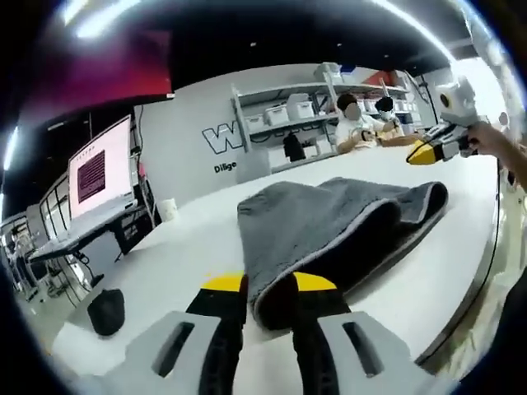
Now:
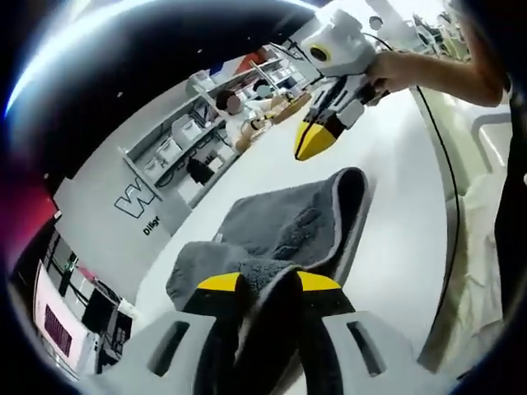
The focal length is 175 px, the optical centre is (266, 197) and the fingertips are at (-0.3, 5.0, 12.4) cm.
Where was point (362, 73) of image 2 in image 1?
[466, 127]
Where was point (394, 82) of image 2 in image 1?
[483, 147]
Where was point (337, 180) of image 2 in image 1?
[431, 185]
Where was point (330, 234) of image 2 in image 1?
[416, 215]
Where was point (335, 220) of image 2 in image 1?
[422, 208]
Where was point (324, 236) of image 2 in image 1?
[411, 215]
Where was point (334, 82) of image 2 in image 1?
[447, 125]
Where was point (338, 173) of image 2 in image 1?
[434, 182]
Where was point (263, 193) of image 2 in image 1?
[357, 180]
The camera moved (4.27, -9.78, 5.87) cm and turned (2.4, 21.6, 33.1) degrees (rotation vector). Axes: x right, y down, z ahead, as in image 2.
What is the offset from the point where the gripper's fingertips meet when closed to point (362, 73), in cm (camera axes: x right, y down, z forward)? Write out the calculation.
In image 1: (466, 127)
Lens distortion: too large to triangulate
Depth ≈ 13.5 cm
Right of the camera ≈ 10.7 cm
Down from the camera ≈ -13.8 cm
Offset = (right, down, depth) - fingertips = (10.7, -13.8, 13.5) - (-0.3, 5.0, 12.4) = (11.0, -18.8, 1.1) cm
Is that point where the fingertips would close? no
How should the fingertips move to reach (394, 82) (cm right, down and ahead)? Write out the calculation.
In image 1: (483, 147)
Lens distortion: too large to triangulate
Depth ≈ 14.1 cm
Right of the camera ≈ 16.5 cm
Down from the camera ≈ -14.8 cm
Offset = (right, down, depth) - fingertips = (16.5, -14.8, 14.1) - (-0.3, 5.0, 12.4) = (16.8, -19.8, 1.7) cm
Is that point where the fingertips would close? no
